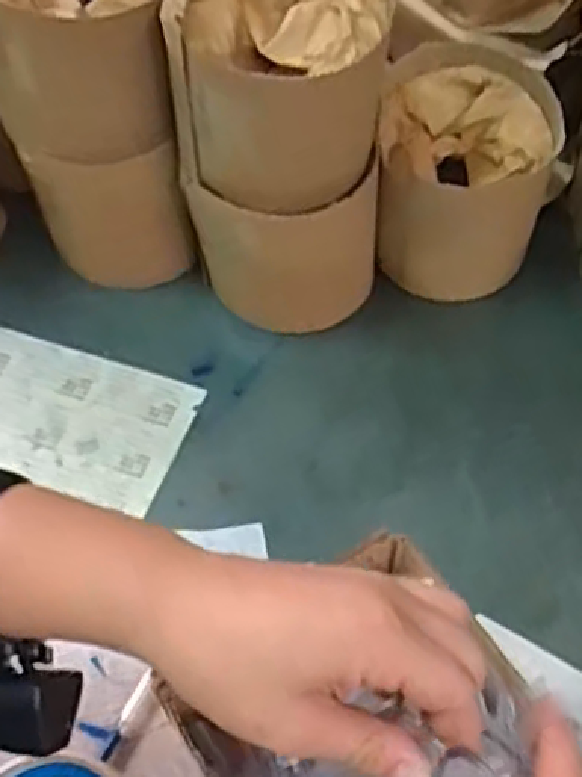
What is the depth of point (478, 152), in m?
0.560
